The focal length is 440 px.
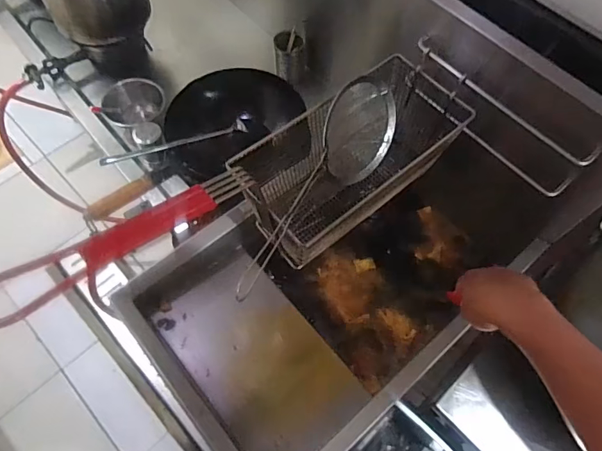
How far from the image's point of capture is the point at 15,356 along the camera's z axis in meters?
1.623

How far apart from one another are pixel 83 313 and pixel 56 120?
0.919 metres

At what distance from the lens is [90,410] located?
5.020ft

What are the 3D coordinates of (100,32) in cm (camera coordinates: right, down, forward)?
(-51.5, -49.5, 114.6)

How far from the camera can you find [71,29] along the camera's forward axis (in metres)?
1.124

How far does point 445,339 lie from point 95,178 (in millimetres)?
1912

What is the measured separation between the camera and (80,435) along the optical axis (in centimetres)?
150.9

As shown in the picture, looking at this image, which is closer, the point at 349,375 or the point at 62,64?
the point at 349,375

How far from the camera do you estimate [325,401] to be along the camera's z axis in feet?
2.310

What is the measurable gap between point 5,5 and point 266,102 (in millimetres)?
1040

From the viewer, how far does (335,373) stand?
731 millimetres

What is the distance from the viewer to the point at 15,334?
1624 mm

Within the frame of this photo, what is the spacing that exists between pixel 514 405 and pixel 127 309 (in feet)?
2.515

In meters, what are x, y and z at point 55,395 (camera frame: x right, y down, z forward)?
(-0.868, 0.604, 1.573)

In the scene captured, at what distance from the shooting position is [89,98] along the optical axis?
1.256m

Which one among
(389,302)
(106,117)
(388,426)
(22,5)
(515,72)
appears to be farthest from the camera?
(22,5)

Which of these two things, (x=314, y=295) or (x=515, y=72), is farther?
(x=314, y=295)

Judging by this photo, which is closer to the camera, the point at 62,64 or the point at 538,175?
the point at 538,175

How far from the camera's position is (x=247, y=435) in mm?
673

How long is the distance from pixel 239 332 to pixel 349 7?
0.968 m

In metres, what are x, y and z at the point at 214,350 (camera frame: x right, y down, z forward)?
(-0.145, 0.210, 0.740)

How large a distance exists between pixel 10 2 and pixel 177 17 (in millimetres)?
523

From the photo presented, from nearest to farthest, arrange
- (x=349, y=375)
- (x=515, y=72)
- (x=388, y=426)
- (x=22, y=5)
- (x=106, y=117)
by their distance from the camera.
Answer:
(x=515, y=72)
(x=349, y=375)
(x=388, y=426)
(x=106, y=117)
(x=22, y=5)
